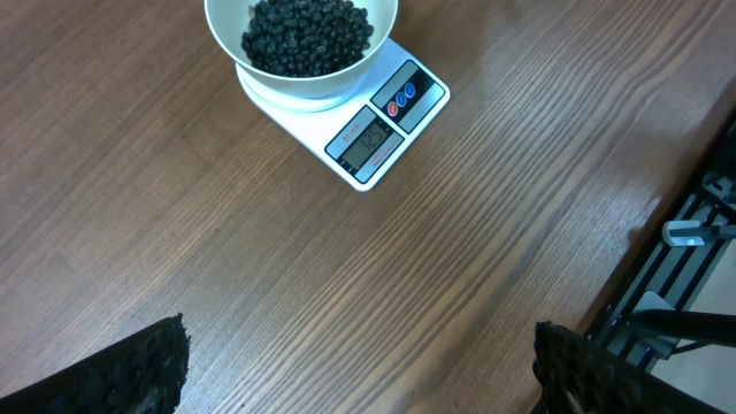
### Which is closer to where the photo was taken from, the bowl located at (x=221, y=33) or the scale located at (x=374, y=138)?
The bowl.

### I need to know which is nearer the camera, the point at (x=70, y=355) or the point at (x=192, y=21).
The point at (x=70, y=355).

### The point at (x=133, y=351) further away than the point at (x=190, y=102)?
No.

